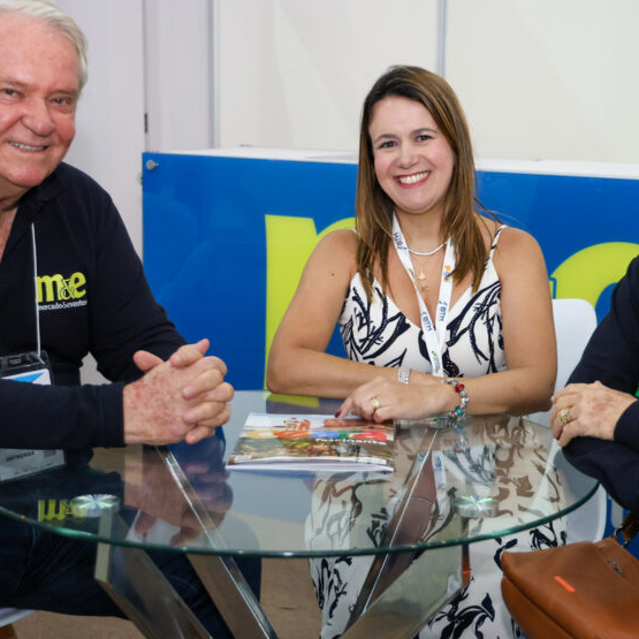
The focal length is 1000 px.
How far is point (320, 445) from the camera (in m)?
1.91
